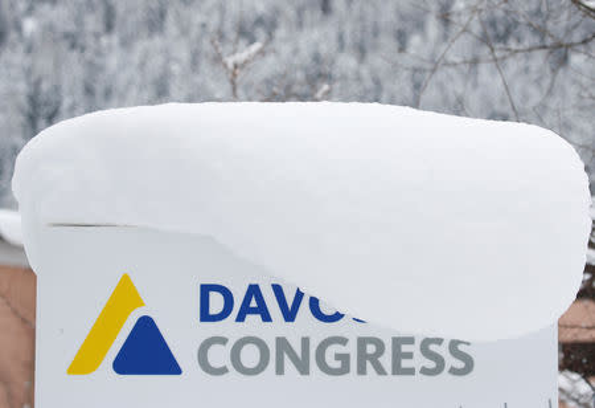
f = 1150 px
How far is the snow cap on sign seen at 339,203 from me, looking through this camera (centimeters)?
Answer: 217.5
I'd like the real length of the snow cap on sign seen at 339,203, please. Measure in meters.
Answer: 1.100
